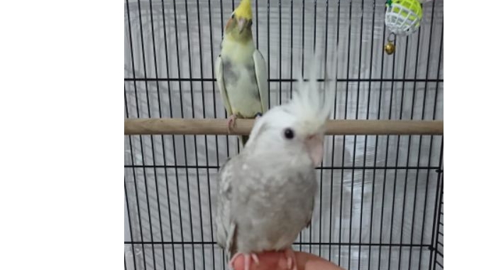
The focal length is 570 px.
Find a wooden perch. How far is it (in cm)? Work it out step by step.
Position in the image: (246, 126)
Edges: (124, 126), (442, 126)
Size in pixels = 442 − 124 = 318 px
Real size ≈ 31.5 cm
Distance from the camera = focal length × real size / size in pixels = 570 × 31.5 / 318 = 56.5 cm
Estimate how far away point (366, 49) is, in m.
0.801
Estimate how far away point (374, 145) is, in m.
0.851
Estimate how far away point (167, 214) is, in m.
0.885
